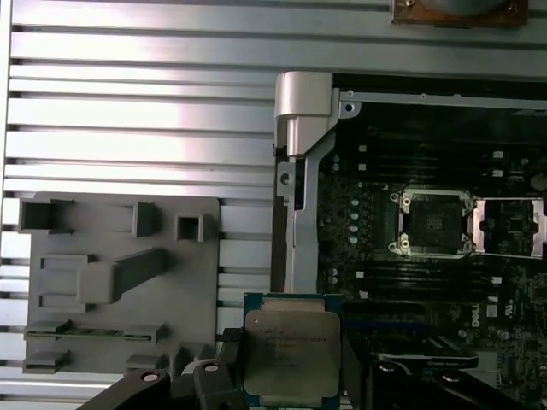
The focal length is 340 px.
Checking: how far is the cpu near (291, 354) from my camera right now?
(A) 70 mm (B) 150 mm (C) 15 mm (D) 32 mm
(B)
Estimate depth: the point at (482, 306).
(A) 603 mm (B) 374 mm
(B)
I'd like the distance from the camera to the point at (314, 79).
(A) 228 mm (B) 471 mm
(A)
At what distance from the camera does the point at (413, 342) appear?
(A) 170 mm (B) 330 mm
(B)
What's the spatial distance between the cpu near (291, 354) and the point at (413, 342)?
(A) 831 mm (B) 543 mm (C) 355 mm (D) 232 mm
(D)
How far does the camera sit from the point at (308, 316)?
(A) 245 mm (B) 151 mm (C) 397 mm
(B)
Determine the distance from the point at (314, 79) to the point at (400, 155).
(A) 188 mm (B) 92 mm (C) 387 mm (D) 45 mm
(A)
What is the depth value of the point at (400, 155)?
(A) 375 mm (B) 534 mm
(A)
